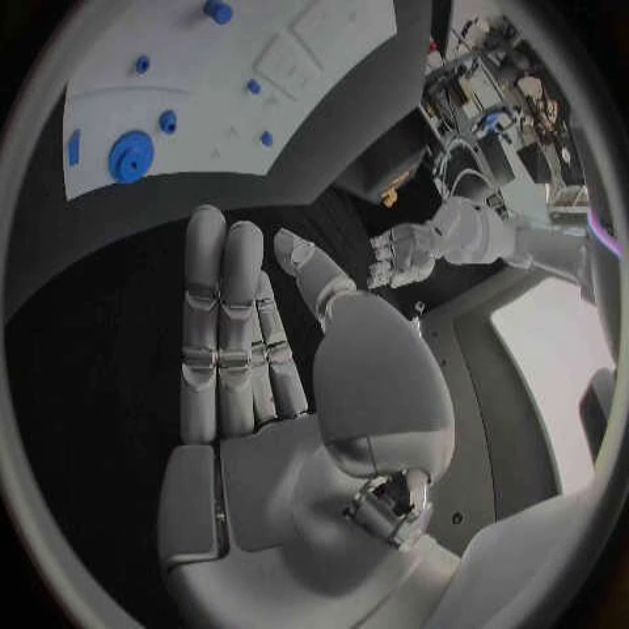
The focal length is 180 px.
Of point x=191, y=151 and point x=277, y=143, nearest the camera position is point x=191, y=151.
Between point x=291, y=139 and point x=450, y=275, the more distant from the lens is point x=450, y=275.
Going straight from point x=291, y=139 to point x=277, y=143 covers 4.1 cm.
The depth gap between point x=384, y=174 and the farther point x=357, y=254 is 88.0 cm.
Looking through the camera, point x=362, y=188 is about 122.5 cm away.
Straight-line distance, point x=191, y=151 to point x=357, y=254: 201.0 cm.
